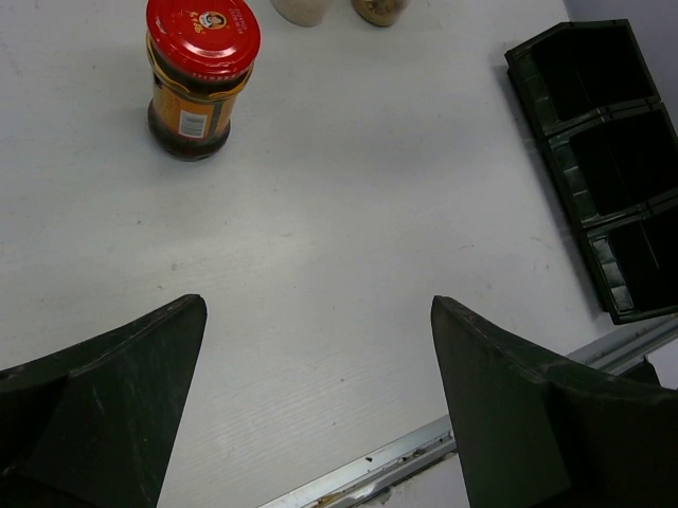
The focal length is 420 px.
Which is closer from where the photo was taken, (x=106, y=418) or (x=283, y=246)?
(x=106, y=418)

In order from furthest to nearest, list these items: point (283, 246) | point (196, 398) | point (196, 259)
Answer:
point (283, 246) → point (196, 259) → point (196, 398)

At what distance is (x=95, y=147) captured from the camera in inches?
13.11

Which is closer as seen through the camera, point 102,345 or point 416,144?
point 102,345

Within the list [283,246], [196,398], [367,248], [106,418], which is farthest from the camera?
[367,248]

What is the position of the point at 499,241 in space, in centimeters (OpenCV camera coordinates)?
(19.6, -1.9, 48.1)

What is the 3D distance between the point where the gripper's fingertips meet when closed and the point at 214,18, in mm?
198

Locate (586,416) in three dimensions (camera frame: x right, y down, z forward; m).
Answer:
(0.037, 0.023, 0.060)

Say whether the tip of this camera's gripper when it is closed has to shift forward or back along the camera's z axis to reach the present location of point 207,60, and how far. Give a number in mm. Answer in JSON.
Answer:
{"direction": "forward", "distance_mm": 92}

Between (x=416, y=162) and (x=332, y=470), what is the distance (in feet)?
1.048

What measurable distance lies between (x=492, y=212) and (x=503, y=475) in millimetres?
438

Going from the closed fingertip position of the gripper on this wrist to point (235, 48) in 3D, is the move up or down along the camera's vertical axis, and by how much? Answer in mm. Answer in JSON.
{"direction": "up", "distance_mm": 143}

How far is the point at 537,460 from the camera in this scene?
74 millimetres

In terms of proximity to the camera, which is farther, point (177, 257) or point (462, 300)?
point (462, 300)

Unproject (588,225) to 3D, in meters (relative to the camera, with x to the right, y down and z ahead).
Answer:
(0.310, -0.039, 0.496)

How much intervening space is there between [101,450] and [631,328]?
652 millimetres

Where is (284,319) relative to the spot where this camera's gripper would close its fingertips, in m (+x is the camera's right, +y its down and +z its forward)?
(-0.035, 0.037, 0.215)

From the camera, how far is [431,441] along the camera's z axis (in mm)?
397

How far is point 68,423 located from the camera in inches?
2.88

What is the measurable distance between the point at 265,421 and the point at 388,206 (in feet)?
0.777

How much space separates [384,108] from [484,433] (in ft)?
1.353

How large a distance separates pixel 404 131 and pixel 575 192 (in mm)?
230

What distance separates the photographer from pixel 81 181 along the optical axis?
1.062 feet

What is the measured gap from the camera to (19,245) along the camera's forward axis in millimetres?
299

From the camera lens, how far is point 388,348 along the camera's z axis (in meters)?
0.398

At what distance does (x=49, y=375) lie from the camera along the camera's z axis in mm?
75

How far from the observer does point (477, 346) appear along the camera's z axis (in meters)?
0.103
